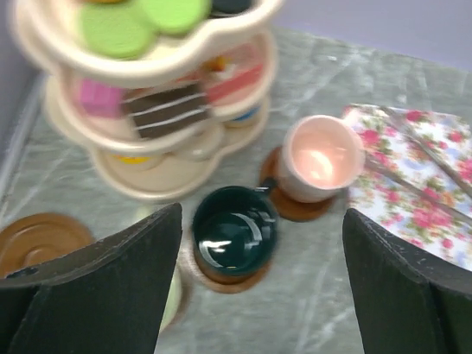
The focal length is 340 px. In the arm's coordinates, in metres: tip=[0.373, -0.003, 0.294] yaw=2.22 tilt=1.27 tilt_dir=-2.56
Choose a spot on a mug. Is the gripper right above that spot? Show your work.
Mug: pixel (322, 158)
Where the gripper would land: (226, 267)
Error right in the picture: about 0.119 m
Error up in the picture: about 0.149 m
Picture right, in the arm's axes = (cos(yaw), sin(yaw)) = (cos(2.22), sin(2.22)) = (-0.605, 0.797)
Picture up, in the arm's axes = (-sin(yaw), cos(yaw)) = (-0.797, -0.605)
Move = error right * picture right + error up * picture up = 0.119 * (-0.605, 0.797) + 0.149 * (-0.797, -0.605) = (-0.191, 0.005) m
New position = tip + move = (0.373, -0.003) + (-0.191, 0.005) = (0.182, 0.002) m
Length of the move = sqrt((-0.191)^2 + 0.005^2) = 0.191 m
Lined up (within 0.02 m)? 0.191 >= 0.02, so no
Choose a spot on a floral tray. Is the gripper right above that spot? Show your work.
Floral tray: pixel (410, 218)
Where the gripper would land: (226, 267)
Error right in the picture: about 0.255 m
Error up in the picture: about 0.084 m
Picture right, in the arm's axes = (cos(yaw), sin(yaw)) = (cos(2.22), sin(2.22)) = (-0.605, 0.797)
Picture up, in the arm's axes = (-sin(yaw), cos(yaw)) = (-0.797, -0.605)
Move = error right * picture right + error up * picture up = 0.255 * (-0.605, 0.797) + 0.084 * (-0.797, -0.605) = (-0.221, 0.152) m
New position = tip + move = (0.373, -0.003) + (-0.221, 0.152) = (0.152, 0.149) m
Length of the move = sqrt((-0.221)^2 + 0.152^2) = 0.268 m
Lined up (within 0.02 m)? 0.268 >= 0.02, so no
